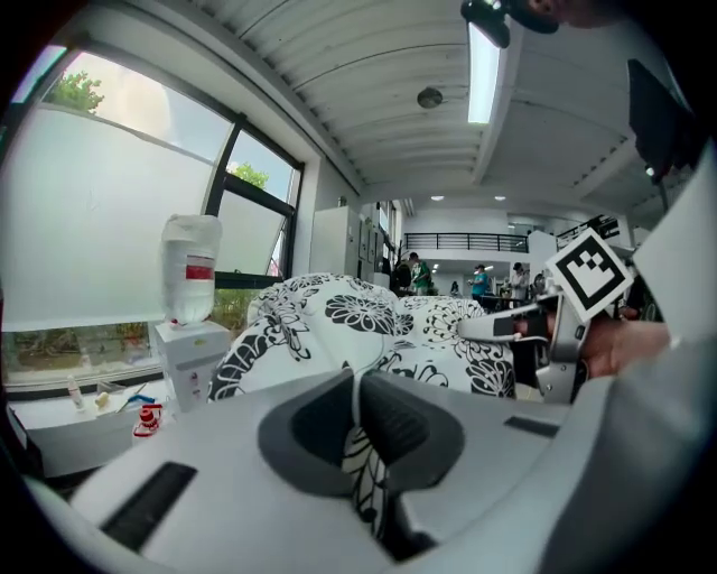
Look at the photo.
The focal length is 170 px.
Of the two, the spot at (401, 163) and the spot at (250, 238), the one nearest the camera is the spot at (250, 238).
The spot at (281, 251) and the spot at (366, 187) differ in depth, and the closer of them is the spot at (281, 251).
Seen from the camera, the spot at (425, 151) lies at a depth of 1.74 meters.
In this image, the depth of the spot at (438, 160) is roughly 1.87 meters.
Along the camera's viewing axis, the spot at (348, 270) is 1.61 meters out.
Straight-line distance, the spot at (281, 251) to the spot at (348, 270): 0.80 meters.
